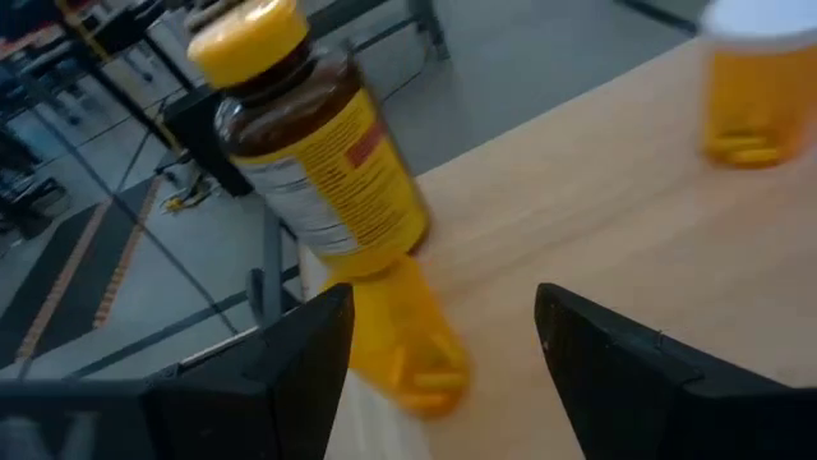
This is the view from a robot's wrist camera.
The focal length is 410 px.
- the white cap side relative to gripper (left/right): Right.
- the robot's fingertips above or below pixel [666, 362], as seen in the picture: Above.
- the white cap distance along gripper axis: 69 mm.
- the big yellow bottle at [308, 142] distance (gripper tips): 96 mm.
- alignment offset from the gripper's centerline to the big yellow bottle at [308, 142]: Left by 52 mm, up by 33 mm.
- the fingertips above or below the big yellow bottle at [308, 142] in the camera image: Below.
